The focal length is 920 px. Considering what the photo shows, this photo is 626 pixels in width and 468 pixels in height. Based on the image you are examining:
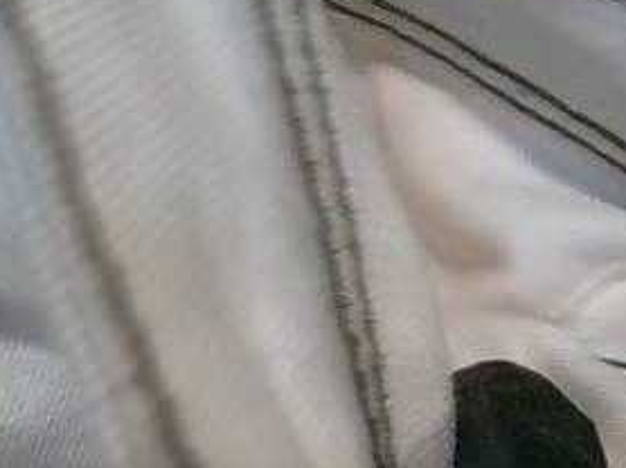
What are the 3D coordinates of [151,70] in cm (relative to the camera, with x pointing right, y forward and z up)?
(-1.1, 6.3, 1.1)

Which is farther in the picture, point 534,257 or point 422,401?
point 534,257

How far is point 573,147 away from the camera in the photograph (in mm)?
133

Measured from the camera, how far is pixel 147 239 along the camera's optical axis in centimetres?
6.0

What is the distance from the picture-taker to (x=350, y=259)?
7.6 cm

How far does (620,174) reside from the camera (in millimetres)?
129

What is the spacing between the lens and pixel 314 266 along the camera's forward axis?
0.232ft

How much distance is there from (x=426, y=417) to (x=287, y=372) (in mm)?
18

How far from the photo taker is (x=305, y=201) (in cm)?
7.2

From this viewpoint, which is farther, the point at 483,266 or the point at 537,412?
the point at 483,266

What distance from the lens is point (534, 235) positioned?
133mm

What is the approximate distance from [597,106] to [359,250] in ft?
0.208

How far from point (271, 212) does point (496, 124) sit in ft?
0.263

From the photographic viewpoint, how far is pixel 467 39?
0.141m

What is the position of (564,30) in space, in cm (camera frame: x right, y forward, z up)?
(3.4, 12.8, 2.7)

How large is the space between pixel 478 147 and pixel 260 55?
0.073 metres

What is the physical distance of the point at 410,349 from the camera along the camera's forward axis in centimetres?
7.9

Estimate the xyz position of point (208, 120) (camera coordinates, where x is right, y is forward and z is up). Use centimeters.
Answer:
(-0.8, 6.5, 0.8)

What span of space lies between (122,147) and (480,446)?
38mm

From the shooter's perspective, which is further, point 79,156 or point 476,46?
point 476,46

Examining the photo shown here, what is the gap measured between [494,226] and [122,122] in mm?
84
